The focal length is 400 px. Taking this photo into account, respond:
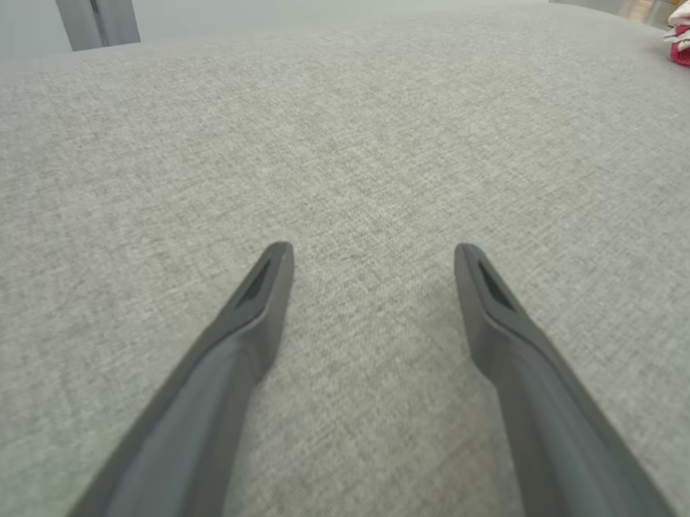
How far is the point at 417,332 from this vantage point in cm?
9.6

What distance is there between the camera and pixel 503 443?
82 millimetres

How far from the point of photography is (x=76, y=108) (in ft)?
0.49

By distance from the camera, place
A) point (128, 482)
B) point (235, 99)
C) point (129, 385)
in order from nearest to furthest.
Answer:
point (128, 482) → point (129, 385) → point (235, 99)

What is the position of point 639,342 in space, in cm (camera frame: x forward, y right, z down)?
(10.2, 7.8, 2.2)

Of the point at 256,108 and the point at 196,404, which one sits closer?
the point at 196,404

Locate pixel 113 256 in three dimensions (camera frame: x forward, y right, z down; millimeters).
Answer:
(102, -58, 0)

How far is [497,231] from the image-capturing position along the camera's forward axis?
12.3 cm

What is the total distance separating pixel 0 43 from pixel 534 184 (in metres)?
0.53

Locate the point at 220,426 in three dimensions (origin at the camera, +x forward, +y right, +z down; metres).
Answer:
(0.067, -0.020, 0.028)

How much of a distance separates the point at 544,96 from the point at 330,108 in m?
0.12

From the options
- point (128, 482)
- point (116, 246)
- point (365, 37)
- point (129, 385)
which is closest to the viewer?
point (128, 482)

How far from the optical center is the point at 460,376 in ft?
0.29

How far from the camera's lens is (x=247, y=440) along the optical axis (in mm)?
77

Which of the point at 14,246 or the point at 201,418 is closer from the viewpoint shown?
the point at 201,418

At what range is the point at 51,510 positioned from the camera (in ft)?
0.22

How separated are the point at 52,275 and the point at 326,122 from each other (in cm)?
10.4

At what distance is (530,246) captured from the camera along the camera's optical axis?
0.12 meters

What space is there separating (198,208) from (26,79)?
11.9 cm

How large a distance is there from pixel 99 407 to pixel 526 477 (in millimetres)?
79

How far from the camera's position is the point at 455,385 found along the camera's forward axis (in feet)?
0.29

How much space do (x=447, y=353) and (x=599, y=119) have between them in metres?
0.17

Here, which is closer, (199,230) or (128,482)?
(128,482)
